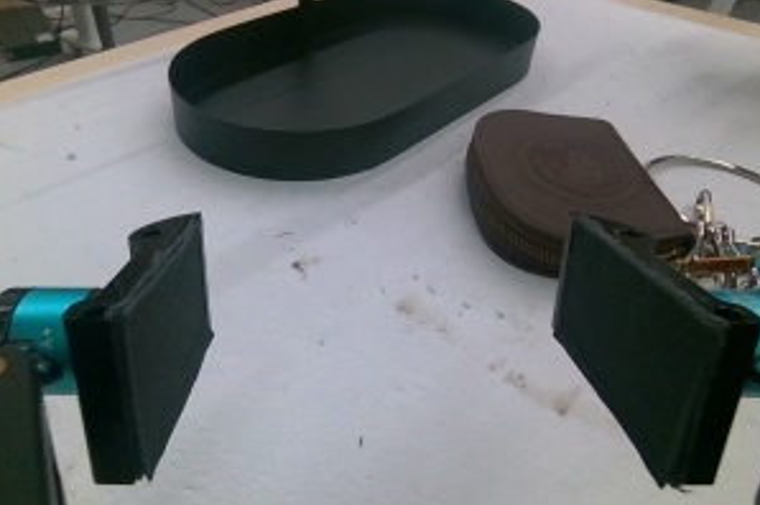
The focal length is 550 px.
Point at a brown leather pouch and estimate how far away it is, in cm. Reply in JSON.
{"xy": [554, 167], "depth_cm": 26.1}
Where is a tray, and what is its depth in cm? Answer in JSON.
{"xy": [312, 90], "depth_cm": 37.7}
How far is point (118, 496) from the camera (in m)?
0.162
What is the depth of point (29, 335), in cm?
7.5
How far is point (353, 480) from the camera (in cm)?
16.8
